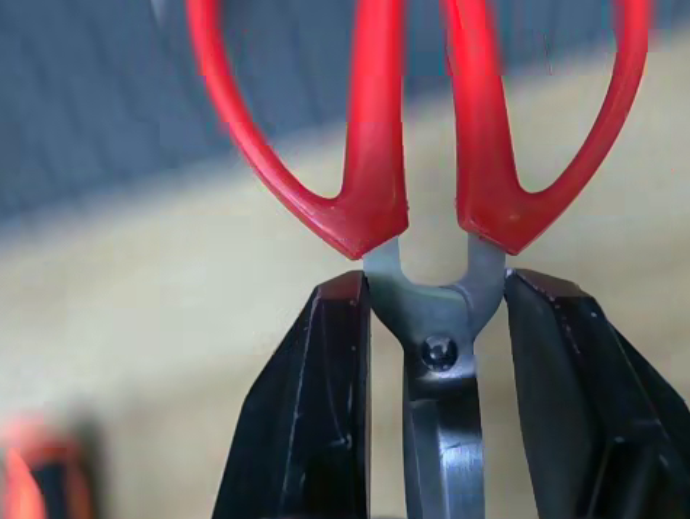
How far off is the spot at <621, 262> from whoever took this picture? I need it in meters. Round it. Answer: approximately 0.22m
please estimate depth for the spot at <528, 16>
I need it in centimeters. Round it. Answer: approximately 25cm
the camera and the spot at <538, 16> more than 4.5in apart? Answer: yep
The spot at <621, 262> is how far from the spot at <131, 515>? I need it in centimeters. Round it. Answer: approximately 20cm
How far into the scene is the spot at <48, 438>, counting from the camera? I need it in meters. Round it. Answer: approximately 0.22m
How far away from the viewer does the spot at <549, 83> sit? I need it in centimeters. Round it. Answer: approximately 27cm
